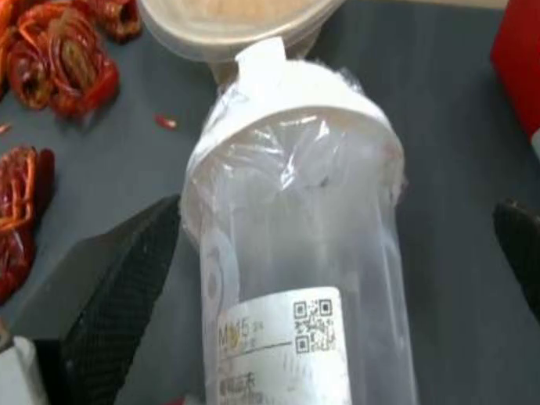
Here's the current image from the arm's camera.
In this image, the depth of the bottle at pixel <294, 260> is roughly 11.7 cm.
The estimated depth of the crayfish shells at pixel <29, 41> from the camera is 28.4 cm.
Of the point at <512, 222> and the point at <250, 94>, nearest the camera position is the point at <512, 222>.
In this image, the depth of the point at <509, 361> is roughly 16.8 cm.
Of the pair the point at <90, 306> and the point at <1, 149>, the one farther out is the point at <1, 149>.
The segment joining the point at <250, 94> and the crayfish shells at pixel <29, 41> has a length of 22.1 cm.
